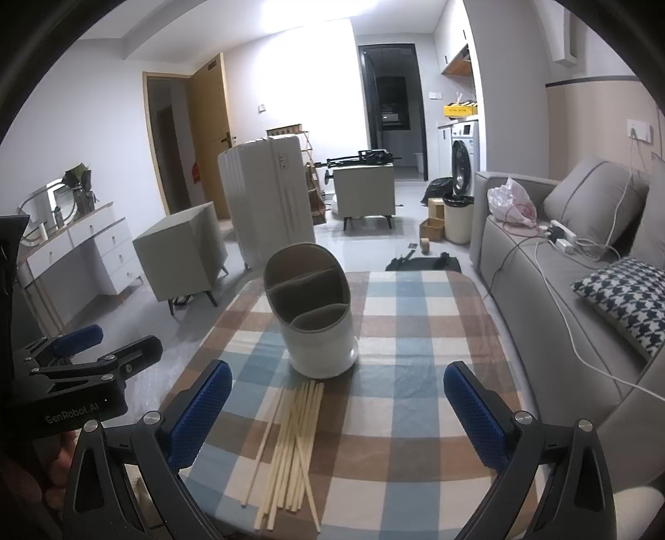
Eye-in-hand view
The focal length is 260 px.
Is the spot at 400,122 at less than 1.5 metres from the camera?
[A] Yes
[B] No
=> B
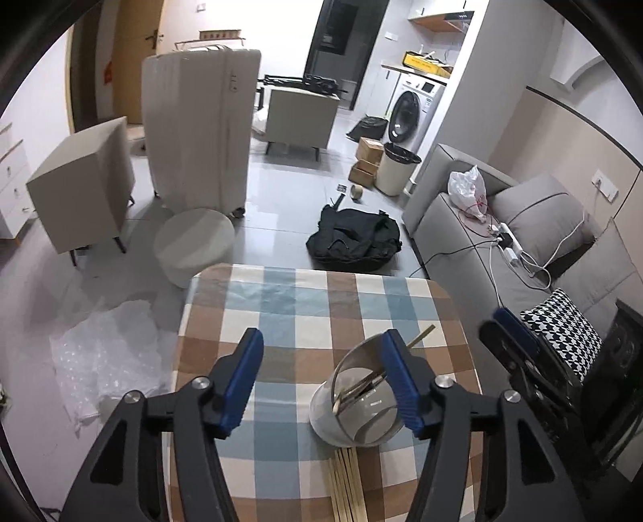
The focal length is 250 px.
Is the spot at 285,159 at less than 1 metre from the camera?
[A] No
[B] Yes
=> A
